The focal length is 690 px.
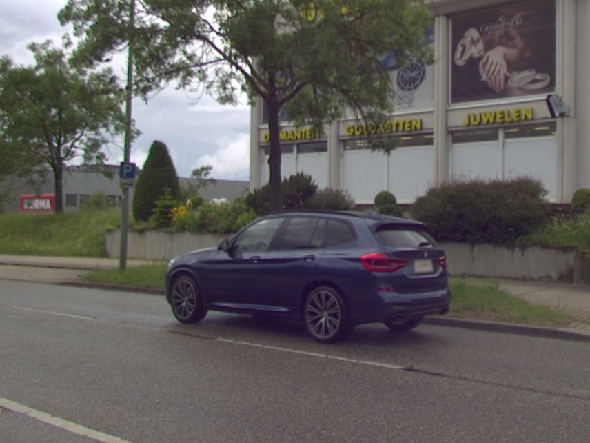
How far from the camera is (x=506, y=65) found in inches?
935

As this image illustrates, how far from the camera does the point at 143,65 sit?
1343 centimetres

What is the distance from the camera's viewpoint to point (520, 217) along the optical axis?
57.0ft

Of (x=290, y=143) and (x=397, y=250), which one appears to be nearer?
(x=397, y=250)

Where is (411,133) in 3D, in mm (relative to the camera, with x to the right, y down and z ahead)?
(4536, -3311, 26354)

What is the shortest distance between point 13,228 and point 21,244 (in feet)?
15.3

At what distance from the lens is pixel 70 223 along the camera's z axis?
1457 inches

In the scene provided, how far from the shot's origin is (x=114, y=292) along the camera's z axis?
1660cm

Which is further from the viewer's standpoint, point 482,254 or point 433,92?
point 433,92

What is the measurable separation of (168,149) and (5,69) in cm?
1159

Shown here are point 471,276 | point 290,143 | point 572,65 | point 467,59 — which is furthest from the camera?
point 290,143

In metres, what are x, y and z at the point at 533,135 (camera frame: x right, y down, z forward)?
(9.84, -3.42, 27.50)

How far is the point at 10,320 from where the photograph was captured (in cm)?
1123

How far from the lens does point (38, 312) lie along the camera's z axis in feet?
40.6

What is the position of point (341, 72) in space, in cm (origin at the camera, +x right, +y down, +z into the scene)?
(102, -313, 1472)

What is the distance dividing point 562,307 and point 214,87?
10.5 metres

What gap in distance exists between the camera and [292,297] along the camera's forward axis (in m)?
9.05

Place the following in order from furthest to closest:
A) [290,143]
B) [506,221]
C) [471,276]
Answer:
1. [290,143]
2. [506,221]
3. [471,276]

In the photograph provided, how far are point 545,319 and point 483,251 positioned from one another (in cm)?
301

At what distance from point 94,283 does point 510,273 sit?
483 inches

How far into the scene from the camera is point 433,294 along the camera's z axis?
7543 millimetres

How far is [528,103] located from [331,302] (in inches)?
673
